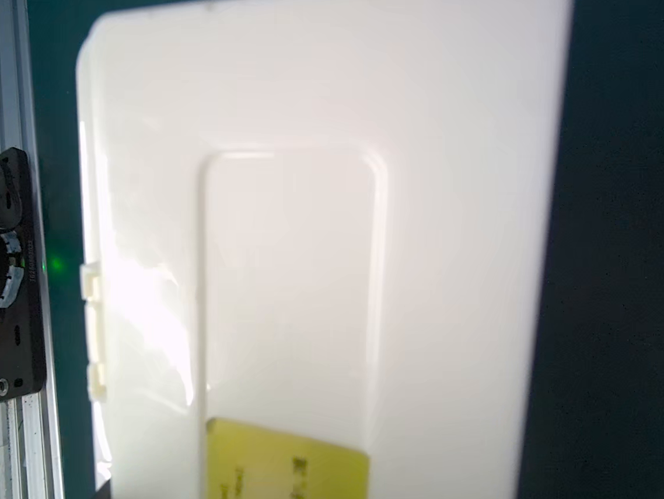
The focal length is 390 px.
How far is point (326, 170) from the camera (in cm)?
6.0
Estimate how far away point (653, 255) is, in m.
0.166
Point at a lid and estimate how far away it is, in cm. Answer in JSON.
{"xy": [318, 135], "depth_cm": 6.0}
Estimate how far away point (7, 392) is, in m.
0.316
